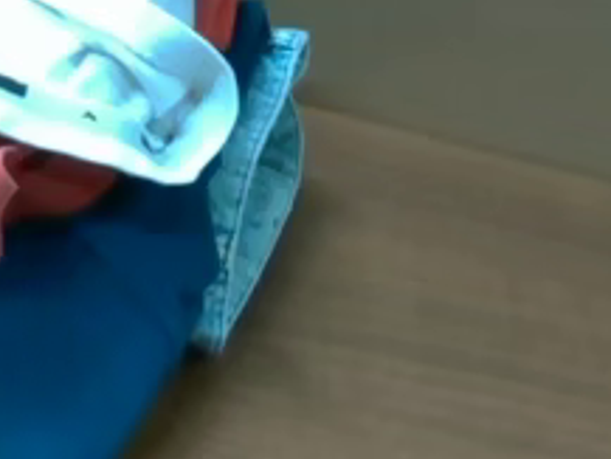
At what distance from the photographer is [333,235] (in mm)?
489

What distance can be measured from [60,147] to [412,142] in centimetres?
34.8

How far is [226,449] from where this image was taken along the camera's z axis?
1.137 ft

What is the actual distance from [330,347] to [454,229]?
0.141m

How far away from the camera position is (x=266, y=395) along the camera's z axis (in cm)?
37.6

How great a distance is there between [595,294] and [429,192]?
0.117m

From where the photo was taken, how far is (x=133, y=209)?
1.092 ft

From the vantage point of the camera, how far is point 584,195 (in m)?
0.582

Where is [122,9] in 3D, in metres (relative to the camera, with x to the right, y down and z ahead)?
(-0.059, -0.072, 0.302)

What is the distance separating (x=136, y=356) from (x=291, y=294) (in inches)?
5.25

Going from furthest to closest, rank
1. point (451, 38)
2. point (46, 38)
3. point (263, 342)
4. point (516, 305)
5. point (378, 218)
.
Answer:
point (451, 38) → point (378, 218) → point (516, 305) → point (263, 342) → point (46, 38)

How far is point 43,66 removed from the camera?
0.949 feet

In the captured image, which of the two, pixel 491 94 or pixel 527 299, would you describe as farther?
pixel 491 94

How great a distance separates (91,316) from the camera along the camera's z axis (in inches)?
12.37

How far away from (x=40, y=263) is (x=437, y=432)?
0.568 feet

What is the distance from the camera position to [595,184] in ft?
1.972

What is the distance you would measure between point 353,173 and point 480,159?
0.099m

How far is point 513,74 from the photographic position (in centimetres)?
58.6

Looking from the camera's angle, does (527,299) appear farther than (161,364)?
Yes

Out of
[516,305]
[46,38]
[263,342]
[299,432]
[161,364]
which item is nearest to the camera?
[46,38]

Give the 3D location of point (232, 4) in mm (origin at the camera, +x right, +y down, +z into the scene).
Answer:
(-33, -102, 418)

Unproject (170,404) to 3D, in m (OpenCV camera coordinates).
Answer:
(-0.053, 0.069, 0.362)
